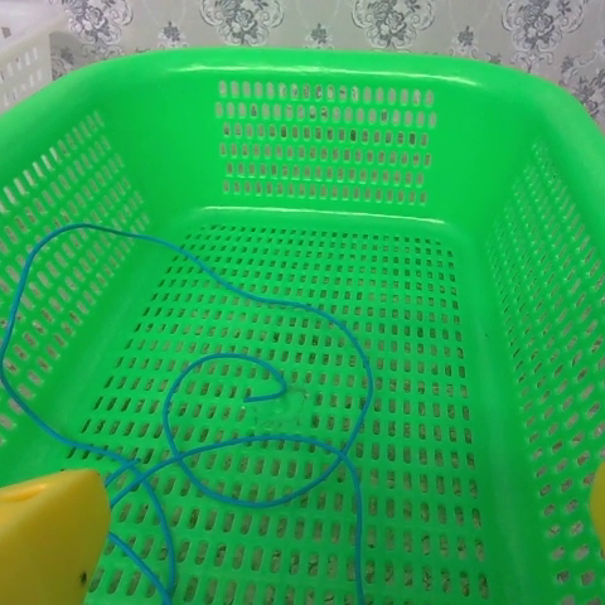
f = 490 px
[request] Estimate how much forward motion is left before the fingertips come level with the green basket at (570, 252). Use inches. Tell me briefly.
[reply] 4.5 in along the approach axis.
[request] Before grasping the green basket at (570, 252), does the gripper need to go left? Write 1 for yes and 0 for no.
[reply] 0
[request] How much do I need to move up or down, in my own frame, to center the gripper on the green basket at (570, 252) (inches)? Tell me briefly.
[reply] Approximately 0.3 in up.
